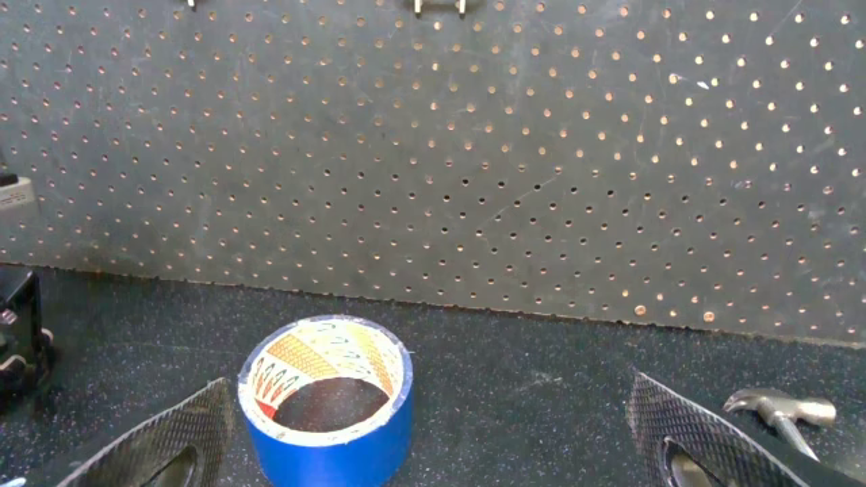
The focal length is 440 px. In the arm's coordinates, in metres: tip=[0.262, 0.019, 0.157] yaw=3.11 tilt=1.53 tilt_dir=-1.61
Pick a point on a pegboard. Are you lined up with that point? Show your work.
Pegboard: at (551, 157)
Where the gripper would land if it went straight down: below the image
Offset right in the image: about 0.080 m
Offset up in the image: about 0.225 m
Image right, in the arm's axes = (cos(yaw), sin(yaw)) = (cos(3.11), sin(3.11)) = (-1.000, 0.032)
Image up, in the arm's axes = (-sin(yaw), cos(yaw)) = (-0.032, -1.000)
Move = offset right * image right + offset up * image up = 0.080 * (-1.000, 0.032) + 0.225 * (-0.032, -1.000) = (-0.087, -0.222) m
Target = tip + move = (0.262, 0.019) + (-0.087, -0.222) = (0.175, -0.203) m
Length of the move = sqrt((-0.087)^2 + (-0.222)^2) = 0.238 m
Lined up (within 0.02 m)? 0.238 >= 0.02, so no
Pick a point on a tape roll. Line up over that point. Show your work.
Tape roll: at (326, 346)
Where the gripper would land if it went straight down: below the image
Offset right in the image: about -0.063 m
Offset up in the image: about 0.136 m
Image right, in the arm's axes = (cos(yaw), sin(yaw)) = (cos(3.11), sin(3.11)) = (-1.000, 0.032)
Image up, in the arm's axes = (-sin(yaw), cos(yaw)) = (-0.032, -1.000)
Move = offset right * image right + offset up * image up = -0.063 * (-1.000, 0.032) + 0.136 * (-0.032, -1.000) = (0.059, -0.138) m
Target = tip + move = (0.262, 0.019) + (0.059, -0.138) = (0.321, -0.119) m
Length of the move = sqrt(0.059^2 + (-0.138)^2) = 0.150 m
Lined up before moving (within 0.02 m)? 0.150 >= 0.02, so no
